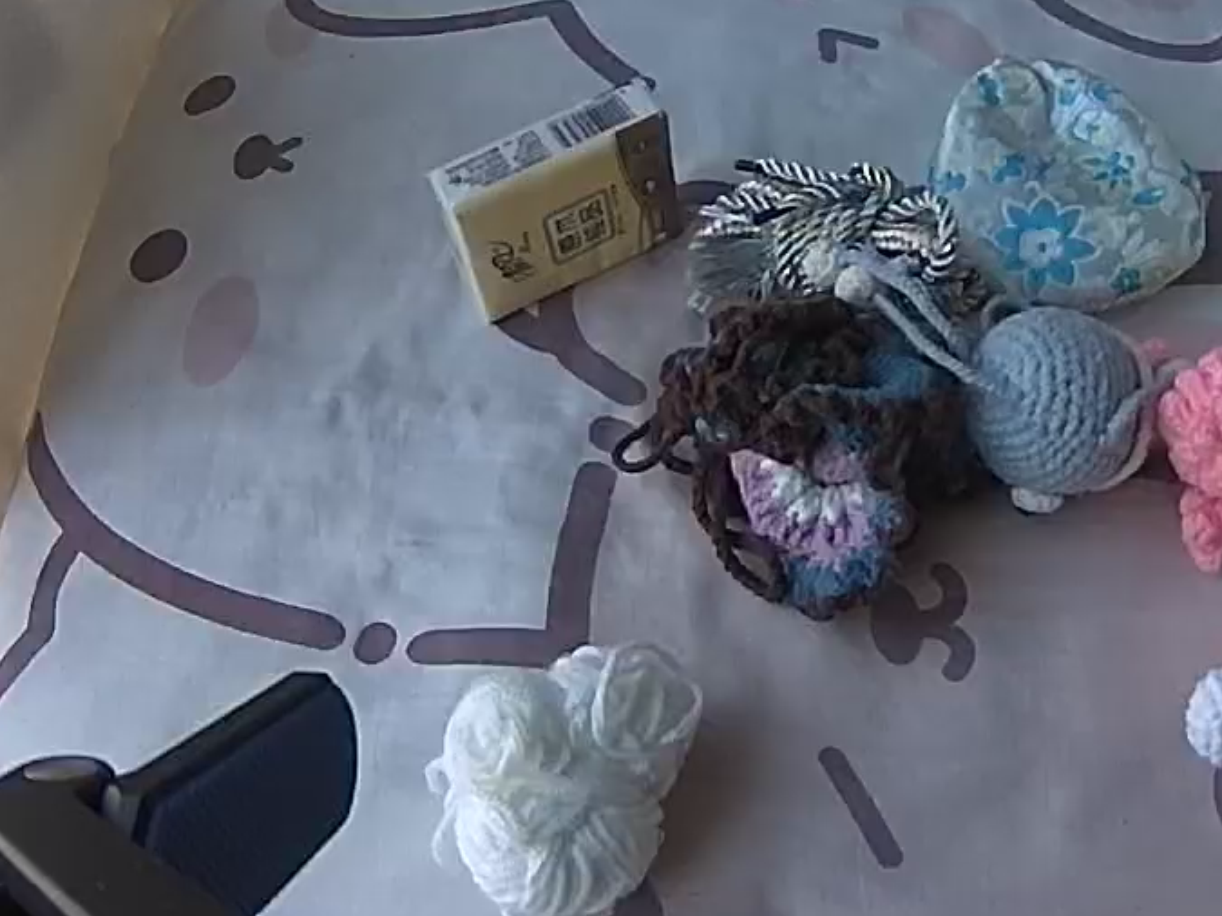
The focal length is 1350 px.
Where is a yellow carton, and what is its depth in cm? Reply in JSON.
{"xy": [558, 210], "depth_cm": 41.3}
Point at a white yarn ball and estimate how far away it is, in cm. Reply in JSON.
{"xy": [558, 770], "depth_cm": 30.0}
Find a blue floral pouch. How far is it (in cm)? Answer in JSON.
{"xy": [1069, 181], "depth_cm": 43.3}
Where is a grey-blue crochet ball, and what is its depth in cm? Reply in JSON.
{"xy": [1058, 402], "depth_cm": 35.2}
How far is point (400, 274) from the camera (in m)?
0.45
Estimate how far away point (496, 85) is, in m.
0.51
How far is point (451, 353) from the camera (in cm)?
42.6
